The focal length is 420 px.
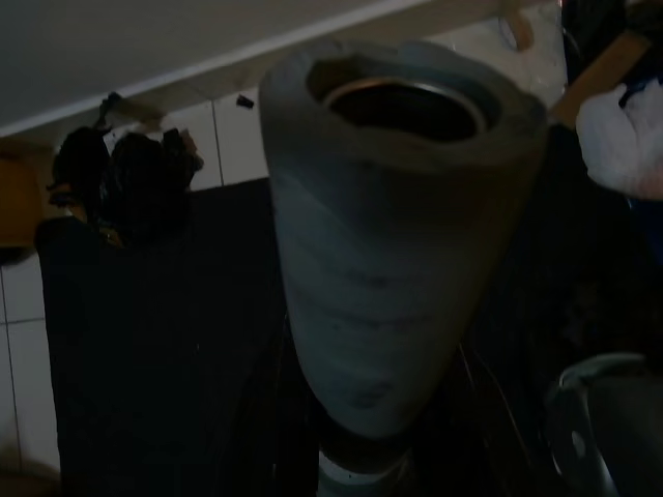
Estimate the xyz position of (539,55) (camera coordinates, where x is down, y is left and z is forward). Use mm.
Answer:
(-288, -306, 629)

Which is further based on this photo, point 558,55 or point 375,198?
point 558,55

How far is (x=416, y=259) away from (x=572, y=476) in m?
0.370

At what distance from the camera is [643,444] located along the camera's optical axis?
22.5 centimetres

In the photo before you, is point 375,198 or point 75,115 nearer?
point 375,198

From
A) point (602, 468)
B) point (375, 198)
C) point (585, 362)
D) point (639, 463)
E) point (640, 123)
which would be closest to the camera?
point (375, 198)

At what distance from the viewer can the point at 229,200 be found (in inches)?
30.57

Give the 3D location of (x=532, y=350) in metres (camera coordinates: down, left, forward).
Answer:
(0.149, -0.286, 0.606)

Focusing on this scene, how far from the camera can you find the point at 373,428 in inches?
2.52

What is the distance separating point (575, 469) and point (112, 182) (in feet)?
2.486

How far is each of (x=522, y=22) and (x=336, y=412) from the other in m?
0.723

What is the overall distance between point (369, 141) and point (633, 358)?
1.146 feet

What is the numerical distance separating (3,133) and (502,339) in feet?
3.208

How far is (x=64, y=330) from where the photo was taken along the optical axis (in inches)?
34.80

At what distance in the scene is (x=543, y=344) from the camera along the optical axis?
23.66 inches

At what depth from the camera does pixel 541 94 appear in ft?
2.059

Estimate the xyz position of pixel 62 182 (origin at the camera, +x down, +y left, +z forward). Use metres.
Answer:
(-0.112, 0.475, 0.730)

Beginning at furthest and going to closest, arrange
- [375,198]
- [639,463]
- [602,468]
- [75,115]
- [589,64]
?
[75,115]
[589,64]
[602,468]
[639,463]
[375,198]

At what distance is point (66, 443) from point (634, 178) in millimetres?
1101

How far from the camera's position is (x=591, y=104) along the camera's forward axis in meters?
0.517

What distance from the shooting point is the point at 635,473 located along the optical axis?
0.228 meters

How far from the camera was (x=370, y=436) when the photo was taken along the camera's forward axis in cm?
6.6

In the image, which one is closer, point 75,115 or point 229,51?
point 229,51
